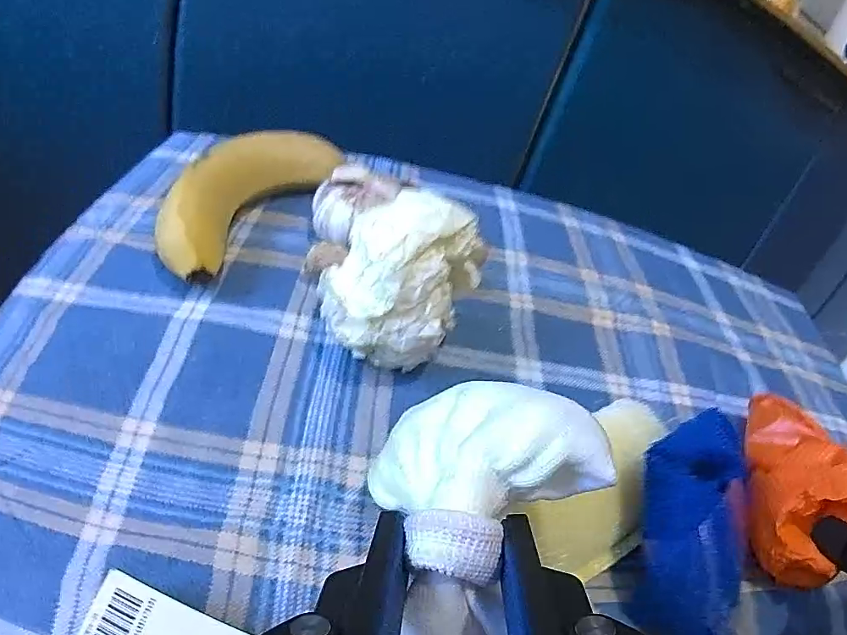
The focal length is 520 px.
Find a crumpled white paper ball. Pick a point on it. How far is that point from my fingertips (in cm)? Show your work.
Where the fingertips would meet: at (457, 528), depth ≈ 13.1 cm
Crumpled white paper ball: at (395, 280), depth ≈ 17.8 cm
Ahead = object depth - fingertip depth = 17.8 - 13.1 = 4.7 cm
Right of the fingertips ≈ -2.2 cm
Down from the fingertips ≈ -7.3 cm
Distance = sqrt(ahead^2 + right^2 + down^2) = sqrt(4.7^2 + (-2.2)^2 + (-7.3)^2) = 9.0 cm
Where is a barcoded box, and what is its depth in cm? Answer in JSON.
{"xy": [132, 627], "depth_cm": 10.4}
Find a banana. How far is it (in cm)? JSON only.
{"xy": [217, 196], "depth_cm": 22.4}
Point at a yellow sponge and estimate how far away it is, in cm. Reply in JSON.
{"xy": [589, 517], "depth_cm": 16.9}
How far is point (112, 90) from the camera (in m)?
0.337
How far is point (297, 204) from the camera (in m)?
0.278
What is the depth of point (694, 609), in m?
0.147
